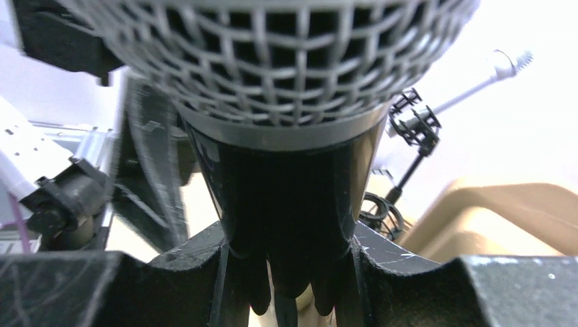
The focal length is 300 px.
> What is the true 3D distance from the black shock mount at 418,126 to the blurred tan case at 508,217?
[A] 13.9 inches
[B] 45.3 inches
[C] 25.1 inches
[A]
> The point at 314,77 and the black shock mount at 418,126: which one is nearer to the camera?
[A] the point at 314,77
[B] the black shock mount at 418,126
[A]
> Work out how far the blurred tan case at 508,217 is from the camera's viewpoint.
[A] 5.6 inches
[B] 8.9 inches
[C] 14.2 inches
[A]
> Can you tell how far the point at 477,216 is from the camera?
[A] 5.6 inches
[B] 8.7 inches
[A]
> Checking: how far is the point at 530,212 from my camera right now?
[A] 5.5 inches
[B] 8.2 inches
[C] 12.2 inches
[A]
